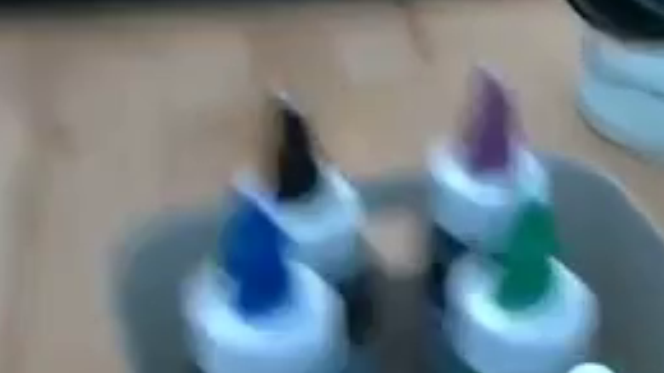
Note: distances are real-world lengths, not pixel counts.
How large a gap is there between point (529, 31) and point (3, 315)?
33.0cm

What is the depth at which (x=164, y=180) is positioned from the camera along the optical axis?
38.9cm

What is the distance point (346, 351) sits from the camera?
0.580 feet

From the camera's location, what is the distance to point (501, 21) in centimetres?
52.0

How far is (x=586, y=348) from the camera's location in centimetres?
16.6

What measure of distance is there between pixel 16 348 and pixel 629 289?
210 millimetres

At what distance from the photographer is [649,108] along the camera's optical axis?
1.323 ft

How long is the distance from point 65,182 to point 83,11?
183 millimetres

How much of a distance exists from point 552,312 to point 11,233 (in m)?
0.263

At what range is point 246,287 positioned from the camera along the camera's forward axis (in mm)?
163

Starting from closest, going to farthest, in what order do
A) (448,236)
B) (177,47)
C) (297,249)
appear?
1. (297,249)
2. (448,236)
3. (177,47)

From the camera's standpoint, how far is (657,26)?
12.94 inches

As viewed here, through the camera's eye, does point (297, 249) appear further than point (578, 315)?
Yes

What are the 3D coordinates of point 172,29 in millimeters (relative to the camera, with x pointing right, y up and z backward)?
(-88, 89, -520)

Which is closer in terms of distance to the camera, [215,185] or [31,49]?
[215,185]

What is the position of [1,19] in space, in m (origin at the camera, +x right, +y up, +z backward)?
(-0.183, 0.093, -0.531)

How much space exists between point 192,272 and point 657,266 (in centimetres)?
12.1

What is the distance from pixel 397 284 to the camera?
0.776 feet

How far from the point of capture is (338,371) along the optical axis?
17.2 cm

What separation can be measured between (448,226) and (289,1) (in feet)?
1.215

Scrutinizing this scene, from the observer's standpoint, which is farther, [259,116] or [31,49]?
[31,49]

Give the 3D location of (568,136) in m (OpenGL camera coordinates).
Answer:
(0.118, 0.025, -0.407)

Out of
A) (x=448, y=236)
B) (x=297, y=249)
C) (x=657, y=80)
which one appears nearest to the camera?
(x=297, y=249)
